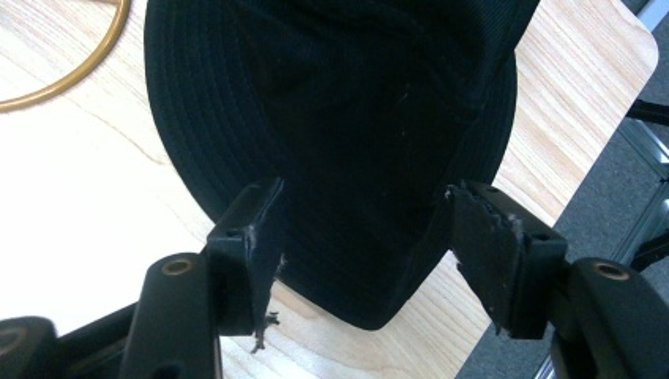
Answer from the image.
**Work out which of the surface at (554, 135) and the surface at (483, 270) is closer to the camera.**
the surface at (483, 270)

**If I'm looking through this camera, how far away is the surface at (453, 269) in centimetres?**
23.2 centimeters

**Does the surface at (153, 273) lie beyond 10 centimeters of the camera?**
nope

